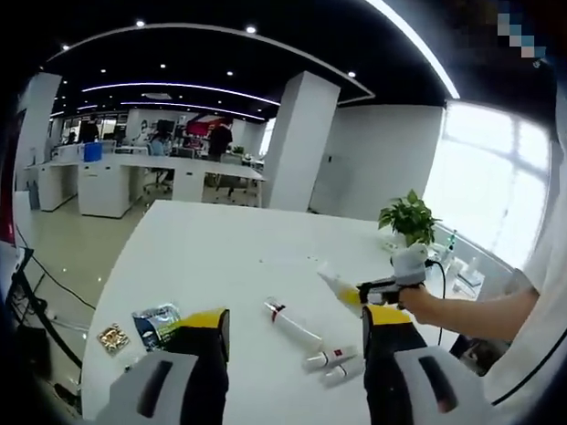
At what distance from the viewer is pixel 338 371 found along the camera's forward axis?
0.260 metres

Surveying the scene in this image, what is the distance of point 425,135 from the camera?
6.592 feet

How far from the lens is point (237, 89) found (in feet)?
13.214

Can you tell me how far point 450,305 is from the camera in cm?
22.3

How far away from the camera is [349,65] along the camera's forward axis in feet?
7.051

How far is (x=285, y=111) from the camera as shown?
9.220 ft

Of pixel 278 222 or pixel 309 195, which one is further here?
pixel 309 195

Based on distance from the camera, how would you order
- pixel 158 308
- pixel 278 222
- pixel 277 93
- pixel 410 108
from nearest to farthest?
pixel 158 308 < pixel 278 222 < pixel 410 108 < pixel 277 93

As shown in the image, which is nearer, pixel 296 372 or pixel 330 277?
pixel 296 372

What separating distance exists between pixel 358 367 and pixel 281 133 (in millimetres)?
2990

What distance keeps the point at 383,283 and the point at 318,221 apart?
912 mm

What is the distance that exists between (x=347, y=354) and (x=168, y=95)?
7.056 metres

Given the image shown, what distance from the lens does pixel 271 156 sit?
10.137 ft

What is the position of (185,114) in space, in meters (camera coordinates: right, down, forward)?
(-3.302, -3.312, 5.282)

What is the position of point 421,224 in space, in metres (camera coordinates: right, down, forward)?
(0.752, 0.059, 0.862)

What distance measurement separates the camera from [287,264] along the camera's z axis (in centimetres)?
66.2

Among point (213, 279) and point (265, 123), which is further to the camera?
point (265, 123)

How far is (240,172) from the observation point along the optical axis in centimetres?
269.2

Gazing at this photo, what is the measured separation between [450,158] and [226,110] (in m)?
5.901

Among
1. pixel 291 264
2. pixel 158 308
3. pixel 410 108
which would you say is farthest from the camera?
pixel 410 108

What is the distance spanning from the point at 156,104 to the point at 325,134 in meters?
5.797

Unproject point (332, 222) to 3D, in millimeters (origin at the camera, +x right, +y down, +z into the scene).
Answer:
(343, 66, 1315)

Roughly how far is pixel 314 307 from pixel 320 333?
9.1 centimetres
